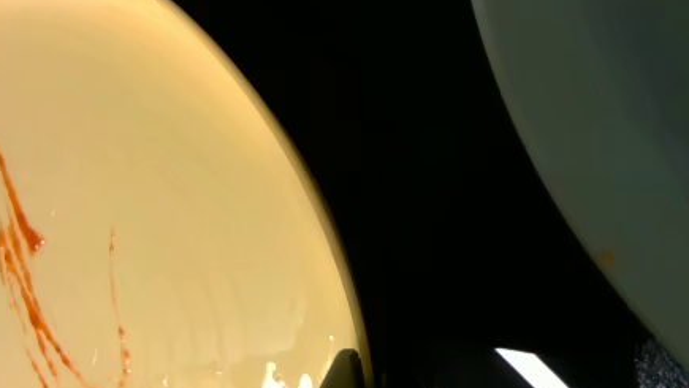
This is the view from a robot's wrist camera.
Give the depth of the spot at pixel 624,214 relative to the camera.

About 76 mm.

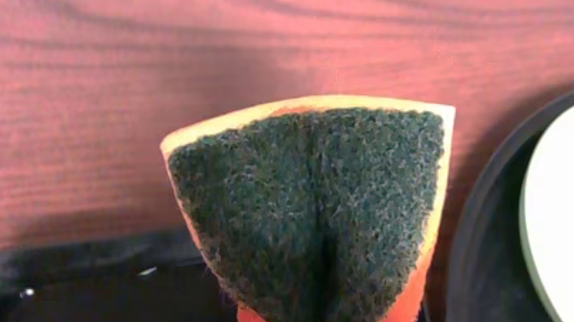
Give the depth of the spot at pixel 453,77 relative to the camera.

About 296 mm.

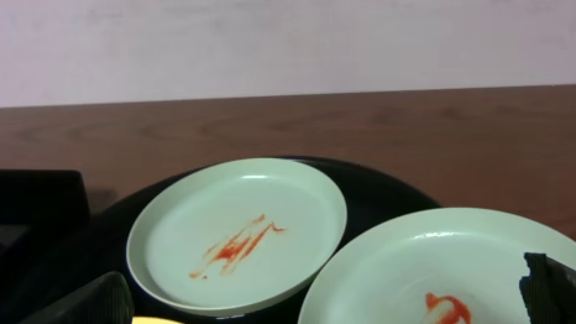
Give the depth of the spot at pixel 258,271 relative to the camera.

About 322 mm.

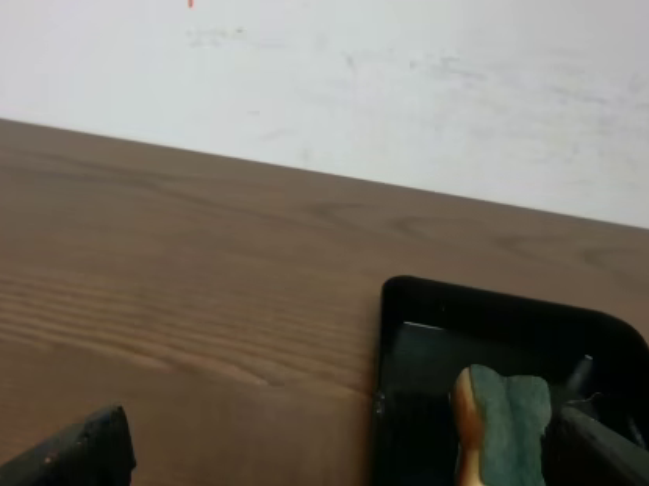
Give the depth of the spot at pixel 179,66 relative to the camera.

About 572 mm.

